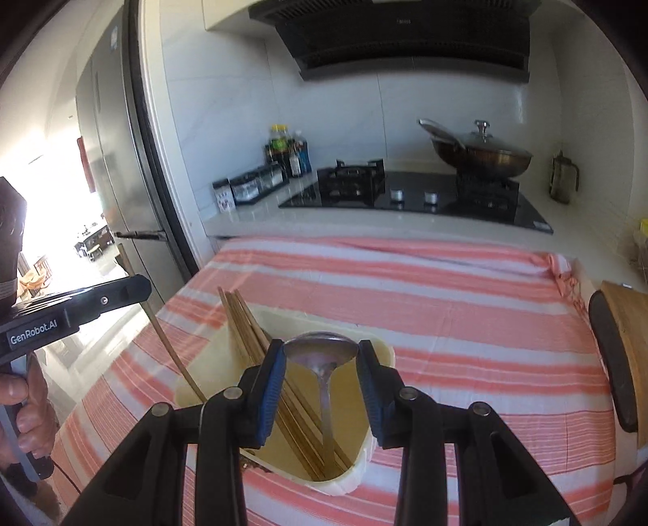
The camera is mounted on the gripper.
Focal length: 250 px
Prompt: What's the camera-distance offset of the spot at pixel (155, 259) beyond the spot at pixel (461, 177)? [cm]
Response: The spot at pixel (155, 259) is farther by 35.8cm.

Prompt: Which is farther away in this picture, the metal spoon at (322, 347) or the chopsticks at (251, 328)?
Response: the chopsticks

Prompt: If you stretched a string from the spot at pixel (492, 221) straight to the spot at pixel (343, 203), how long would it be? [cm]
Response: I get 38.2cm.

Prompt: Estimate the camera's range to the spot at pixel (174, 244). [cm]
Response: That's 74.9cm.

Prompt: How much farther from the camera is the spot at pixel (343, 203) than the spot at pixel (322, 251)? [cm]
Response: The spot at pixel (343, 203) sits 11.2cm further back.

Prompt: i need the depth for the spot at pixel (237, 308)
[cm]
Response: The spot at pixel (237, 308) sits about 23.3cm away.

